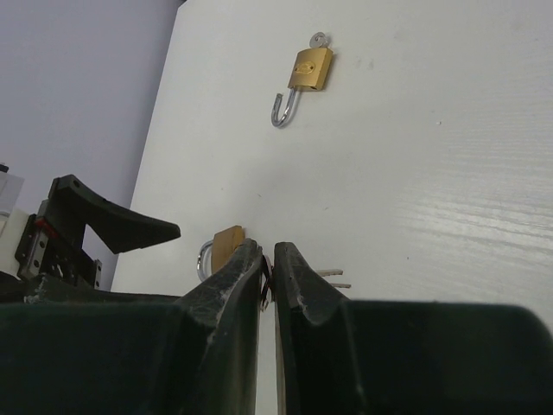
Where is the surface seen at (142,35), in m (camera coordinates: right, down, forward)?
(-0.312, -0.401, 0.793)

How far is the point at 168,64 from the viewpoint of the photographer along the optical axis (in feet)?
2.540

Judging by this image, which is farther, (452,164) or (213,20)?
(213,20)

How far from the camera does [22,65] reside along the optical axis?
2.194 ft

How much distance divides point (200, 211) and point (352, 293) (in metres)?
0.298

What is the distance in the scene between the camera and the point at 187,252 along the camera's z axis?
1.678 feet

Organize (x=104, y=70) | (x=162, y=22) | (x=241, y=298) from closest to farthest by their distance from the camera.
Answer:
1. (x=241, y=298)
2. (x=104, y=70)
3. (x=162, y=22)

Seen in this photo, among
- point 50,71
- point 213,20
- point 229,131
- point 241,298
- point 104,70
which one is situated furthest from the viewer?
point 104,70

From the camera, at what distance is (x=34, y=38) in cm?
67.3

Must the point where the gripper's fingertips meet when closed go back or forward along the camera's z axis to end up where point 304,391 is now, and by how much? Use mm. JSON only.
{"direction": "back", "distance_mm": 91}

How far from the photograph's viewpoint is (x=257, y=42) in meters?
0.468

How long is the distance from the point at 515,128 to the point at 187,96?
56.0 cm

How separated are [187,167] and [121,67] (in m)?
0.383

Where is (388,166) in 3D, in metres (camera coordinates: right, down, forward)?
(0.089, -0.030, 0.266)

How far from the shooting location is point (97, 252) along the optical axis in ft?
2.597

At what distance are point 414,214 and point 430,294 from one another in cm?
5.5

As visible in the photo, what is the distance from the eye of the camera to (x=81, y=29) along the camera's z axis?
2.361ft

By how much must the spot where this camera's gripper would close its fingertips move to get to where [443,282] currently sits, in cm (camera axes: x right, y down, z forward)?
(11.1, 3.1, 6.6)

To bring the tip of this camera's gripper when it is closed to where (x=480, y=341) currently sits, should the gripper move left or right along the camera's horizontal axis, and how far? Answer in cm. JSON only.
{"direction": "right", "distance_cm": 2.2}

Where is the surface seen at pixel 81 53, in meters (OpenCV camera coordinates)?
(-0.417, -0.328, 0.726)

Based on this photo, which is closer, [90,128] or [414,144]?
[414,144]

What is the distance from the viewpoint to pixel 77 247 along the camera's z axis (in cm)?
30.5

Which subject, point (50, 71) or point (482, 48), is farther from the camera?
point (50, 71)

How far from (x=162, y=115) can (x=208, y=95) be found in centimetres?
21.9

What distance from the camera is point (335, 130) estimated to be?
0.318 m

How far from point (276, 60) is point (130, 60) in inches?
20.53

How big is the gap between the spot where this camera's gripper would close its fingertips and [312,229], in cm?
17.1
